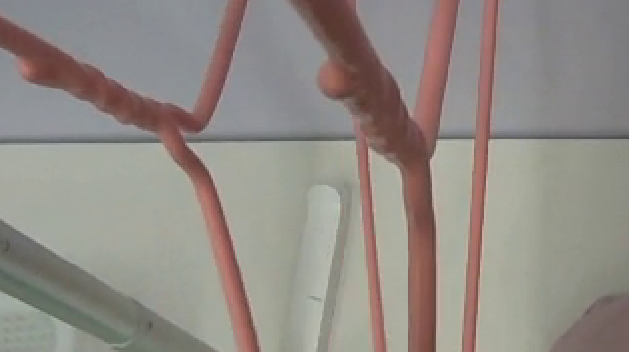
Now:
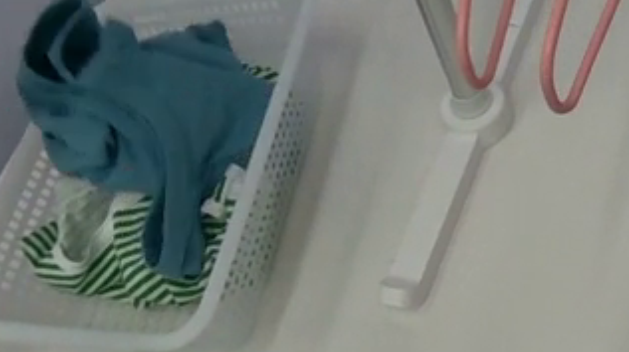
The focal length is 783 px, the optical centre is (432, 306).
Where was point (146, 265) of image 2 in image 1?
out of view
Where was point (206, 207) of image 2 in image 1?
out of view
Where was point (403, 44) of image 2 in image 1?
[189, 316]
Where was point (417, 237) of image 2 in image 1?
out of view
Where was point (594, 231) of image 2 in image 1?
out of view
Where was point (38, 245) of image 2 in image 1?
out of view
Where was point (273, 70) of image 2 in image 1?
out of view
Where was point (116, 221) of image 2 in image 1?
out of view
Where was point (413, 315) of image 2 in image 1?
out of view
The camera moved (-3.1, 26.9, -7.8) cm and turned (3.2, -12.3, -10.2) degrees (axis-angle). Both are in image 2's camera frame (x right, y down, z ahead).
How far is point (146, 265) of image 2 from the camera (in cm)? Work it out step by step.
Same point in image 1: out of view, so can't triangulate
Depth by eye ≈ 63.3 cm
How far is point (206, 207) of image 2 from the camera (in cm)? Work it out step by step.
Same point in image 1: out of view, so can't triangulate
Depth by eye ≈ 62.9 cm
